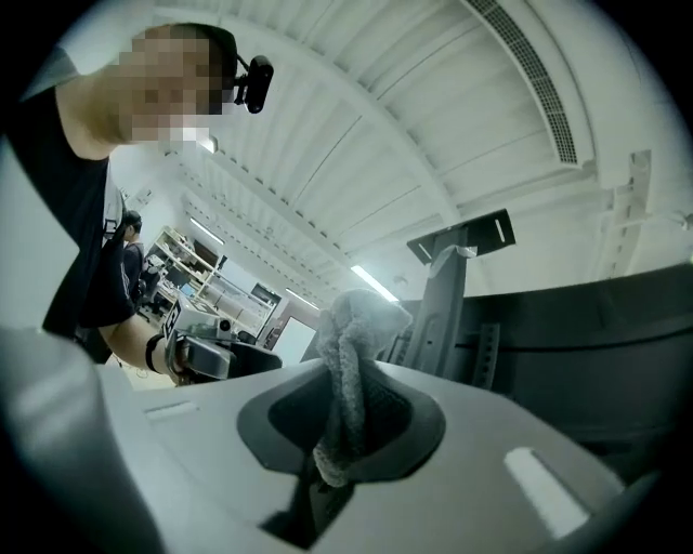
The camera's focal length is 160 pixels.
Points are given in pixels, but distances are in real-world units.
How far is the spot at (425,220) located from the spot at (439,233)? approx 1.38 m
How far is the spot at (396,199) from where the picture was taken? The spot at (396,199) sits about 1.48 m away.
what depth is the spot at (358,250) at Approximately 2.42 m.
